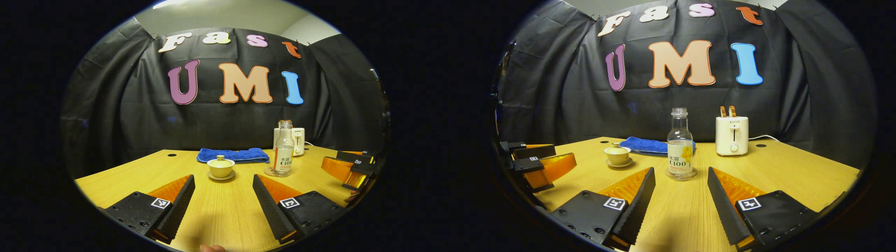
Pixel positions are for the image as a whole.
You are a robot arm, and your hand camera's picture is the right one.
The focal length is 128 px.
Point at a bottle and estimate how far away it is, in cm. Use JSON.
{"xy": [680, 146], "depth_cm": 31.5}
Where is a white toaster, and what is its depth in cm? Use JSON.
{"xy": [732, 135], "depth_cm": 48.2}
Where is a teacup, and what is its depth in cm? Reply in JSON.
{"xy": [618, 154], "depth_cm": 36.8}
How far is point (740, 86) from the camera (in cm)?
69.6
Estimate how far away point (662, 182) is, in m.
0.308
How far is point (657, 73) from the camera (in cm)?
74.3
